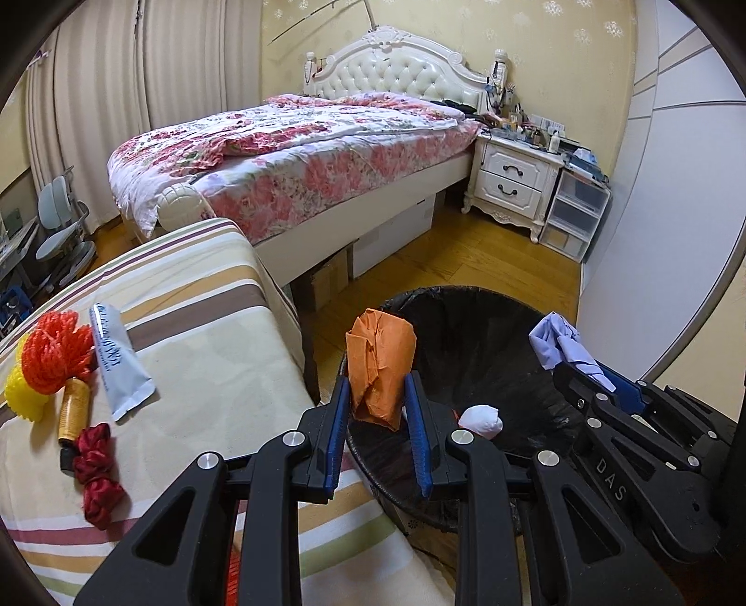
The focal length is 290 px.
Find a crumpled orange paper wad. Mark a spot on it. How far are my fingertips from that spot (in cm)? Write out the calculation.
Where the fingertips would meet: at (376, 388), depth ≈ 13.1 cm
Crumpled orange paper wad: at (380, 368), depth ≈ 11.8 cm
Forward = object depth − fingertip depth = 11.8 − 13.1 = -1.3 cm
Right of the fingertips ≈ 0.2 cm
Down from the fingertips ≈ -1.2 cm
Total distance = √(forward² + right² + down²) = √((-1.3)² + 0.2² + (-1.2)²) = 1.8 cm
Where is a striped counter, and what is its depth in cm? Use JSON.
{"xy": [210, 354], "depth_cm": 16.6}
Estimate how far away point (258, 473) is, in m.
0.062
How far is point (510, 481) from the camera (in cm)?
6.3
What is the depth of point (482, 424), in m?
0.303
